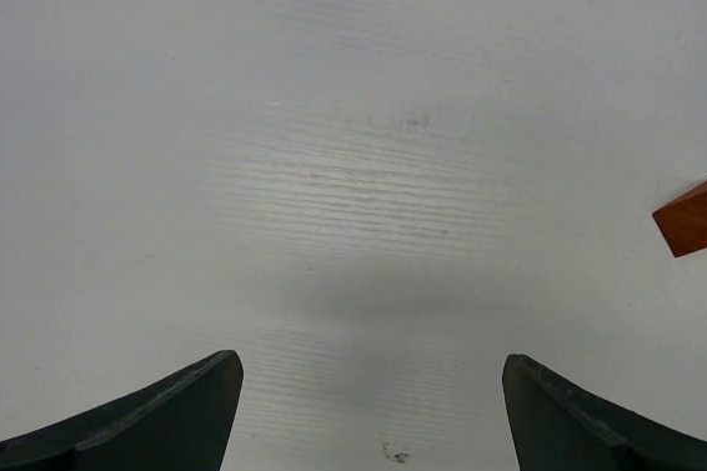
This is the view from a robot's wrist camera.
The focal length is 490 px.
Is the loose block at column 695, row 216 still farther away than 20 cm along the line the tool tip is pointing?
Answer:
No.
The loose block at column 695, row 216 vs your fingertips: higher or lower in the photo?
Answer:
Higher.
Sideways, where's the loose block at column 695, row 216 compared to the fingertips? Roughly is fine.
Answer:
7 in to the right.
